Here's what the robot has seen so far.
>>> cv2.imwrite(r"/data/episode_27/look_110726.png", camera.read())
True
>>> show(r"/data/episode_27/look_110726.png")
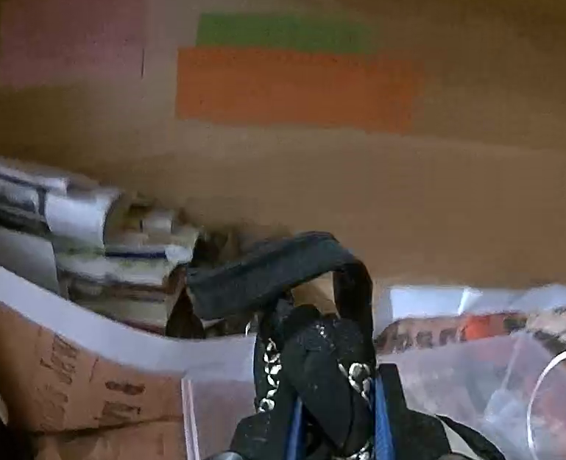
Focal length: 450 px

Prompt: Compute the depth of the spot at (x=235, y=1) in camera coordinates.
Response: 13.1 inches

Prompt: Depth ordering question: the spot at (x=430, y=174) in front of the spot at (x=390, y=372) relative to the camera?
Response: no

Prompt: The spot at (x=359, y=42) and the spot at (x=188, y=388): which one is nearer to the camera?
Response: the spot at (x=188, y=388)

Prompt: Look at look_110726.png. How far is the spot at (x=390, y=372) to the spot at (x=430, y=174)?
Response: 12.6 inches

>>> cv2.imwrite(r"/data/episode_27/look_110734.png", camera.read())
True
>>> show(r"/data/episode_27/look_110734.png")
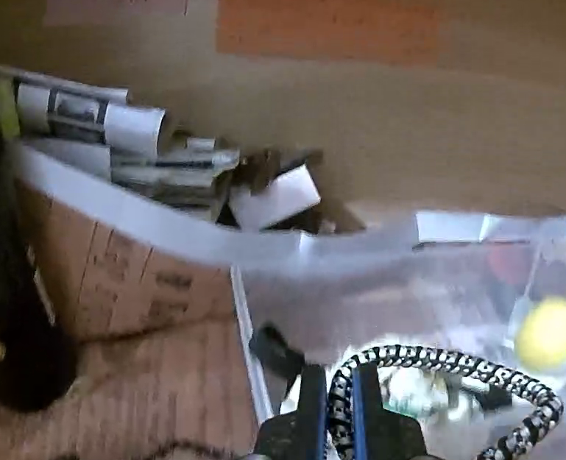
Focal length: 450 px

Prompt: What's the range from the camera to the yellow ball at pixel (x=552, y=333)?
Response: 8.3 inches

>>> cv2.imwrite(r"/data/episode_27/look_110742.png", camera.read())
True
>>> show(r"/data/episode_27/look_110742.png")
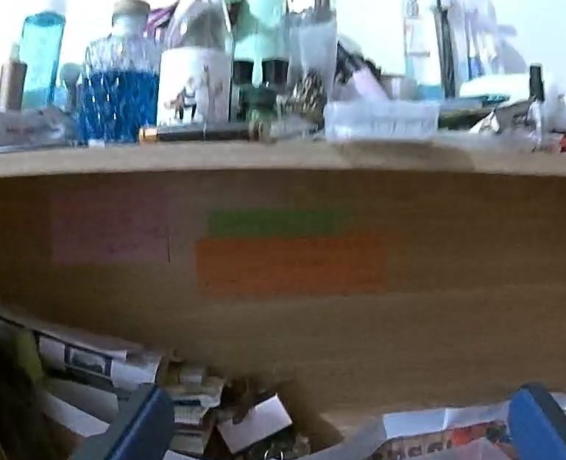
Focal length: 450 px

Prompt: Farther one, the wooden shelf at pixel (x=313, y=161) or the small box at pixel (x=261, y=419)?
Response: the small box

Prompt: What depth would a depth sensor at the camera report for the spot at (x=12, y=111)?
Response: 11.1 inches

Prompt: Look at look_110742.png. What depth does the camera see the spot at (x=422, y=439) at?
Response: 19.6 inches

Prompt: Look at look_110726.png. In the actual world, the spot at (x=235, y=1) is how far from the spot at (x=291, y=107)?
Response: 4.1 inches

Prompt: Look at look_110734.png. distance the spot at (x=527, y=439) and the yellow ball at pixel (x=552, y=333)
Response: 5.6 inches

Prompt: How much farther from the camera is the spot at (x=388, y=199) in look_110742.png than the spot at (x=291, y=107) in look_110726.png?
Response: 4.2 inches

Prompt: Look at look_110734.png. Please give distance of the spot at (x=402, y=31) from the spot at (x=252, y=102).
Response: 6.1 inches

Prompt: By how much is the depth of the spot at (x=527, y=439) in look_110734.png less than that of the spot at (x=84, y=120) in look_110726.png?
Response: 10.4 inches

